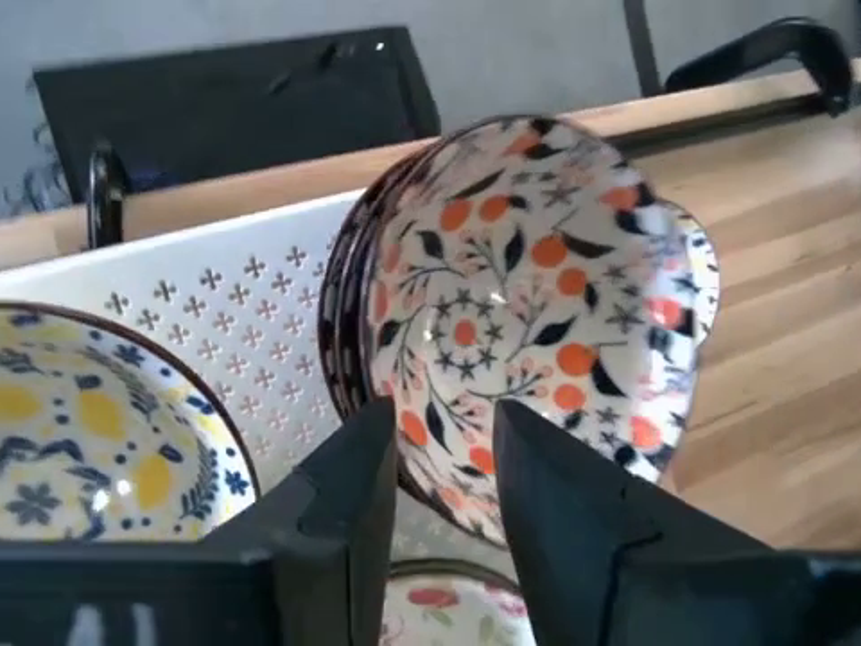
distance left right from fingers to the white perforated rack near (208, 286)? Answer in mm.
left by 80
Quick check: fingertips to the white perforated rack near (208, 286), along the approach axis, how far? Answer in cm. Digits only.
10.3
